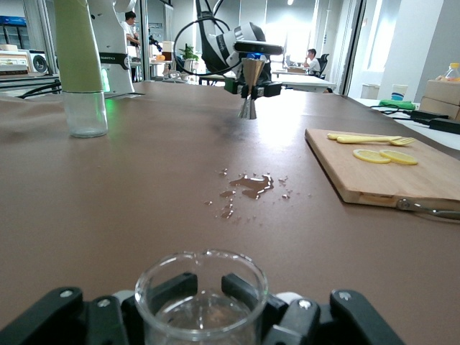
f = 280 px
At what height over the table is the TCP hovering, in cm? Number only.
3
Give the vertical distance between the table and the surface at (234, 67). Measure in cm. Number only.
13
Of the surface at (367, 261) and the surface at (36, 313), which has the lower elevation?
surface at (367, 261)
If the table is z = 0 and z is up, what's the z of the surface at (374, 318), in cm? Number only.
7
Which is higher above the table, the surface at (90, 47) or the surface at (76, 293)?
surface at (90, 47)
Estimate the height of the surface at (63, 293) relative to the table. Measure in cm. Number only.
7
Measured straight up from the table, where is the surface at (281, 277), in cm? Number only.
0
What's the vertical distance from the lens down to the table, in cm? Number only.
15
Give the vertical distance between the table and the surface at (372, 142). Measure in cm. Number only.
2
